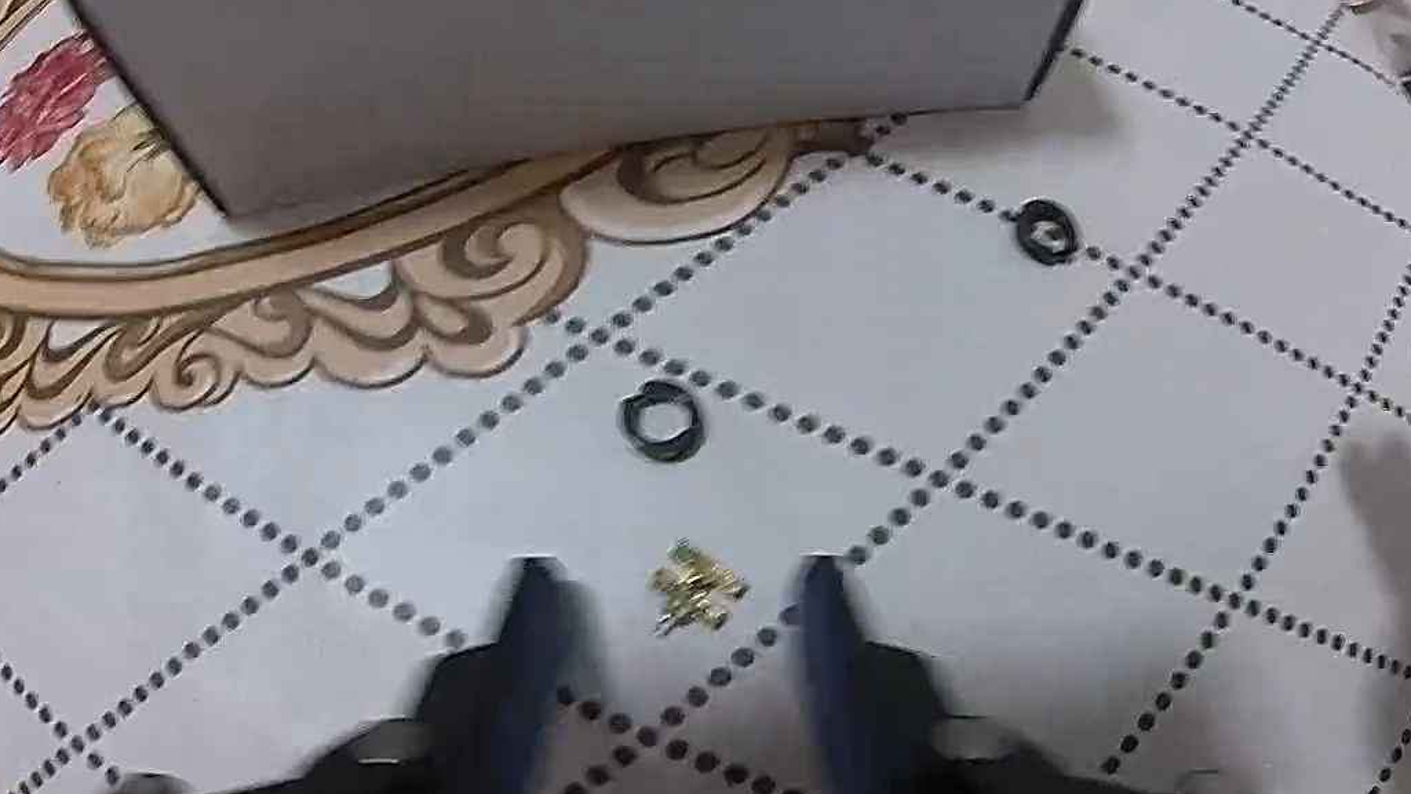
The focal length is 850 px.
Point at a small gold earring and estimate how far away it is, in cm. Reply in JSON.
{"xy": [696, 589], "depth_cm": 12.6}
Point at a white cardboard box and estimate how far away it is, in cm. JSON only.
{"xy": [586, 31], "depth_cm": 13.1}
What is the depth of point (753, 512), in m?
0.131
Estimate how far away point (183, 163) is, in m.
0.137
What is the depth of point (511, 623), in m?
0.101
